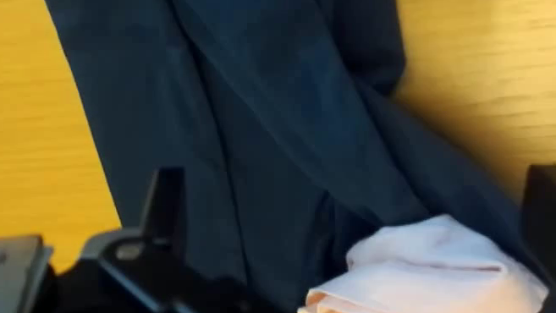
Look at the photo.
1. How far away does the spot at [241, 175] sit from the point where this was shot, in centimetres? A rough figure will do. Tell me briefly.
From the viewpoint of this photo, the spot at [241, 175] is 31 cm away.
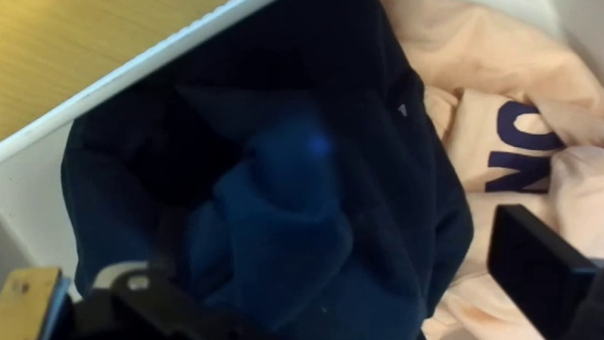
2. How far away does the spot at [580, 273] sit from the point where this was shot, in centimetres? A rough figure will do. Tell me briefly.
From the viewpoint of this photo, the spot at [580, 273] is 13 cm away.
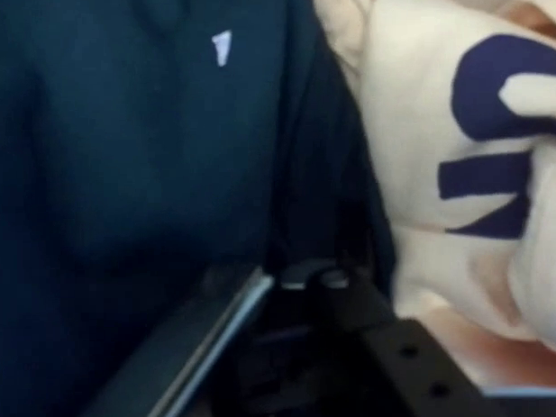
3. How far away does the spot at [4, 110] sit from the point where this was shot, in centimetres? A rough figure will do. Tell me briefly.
From the viewpoint of this photo, the spot at [4, 110] is 12 cm away.
